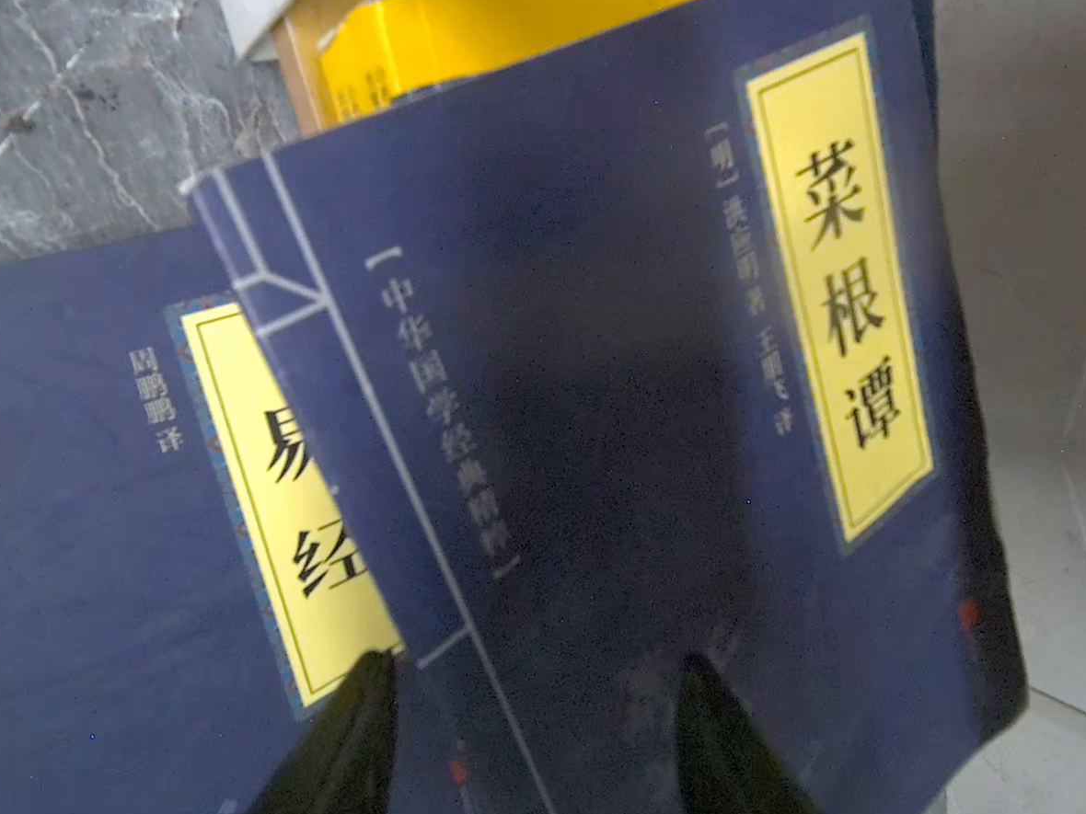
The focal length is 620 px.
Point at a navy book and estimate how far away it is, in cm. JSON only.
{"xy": [596, 287], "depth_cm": 9.6}
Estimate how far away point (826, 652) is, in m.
0.13
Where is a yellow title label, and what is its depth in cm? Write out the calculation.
Position in the image: (811, 99)
Endpoints: (804, 54), (896, 502)
Apparent size = √((896 − 804)² + (502 − 54)²) = 457 px
Real size ≈ 9.1 cm
Distance = focal length × real size ÷ apparent size = 620 × 9.1 ÷ 457 = 12.3 cm
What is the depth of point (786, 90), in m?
0.11
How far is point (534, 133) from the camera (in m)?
0.09
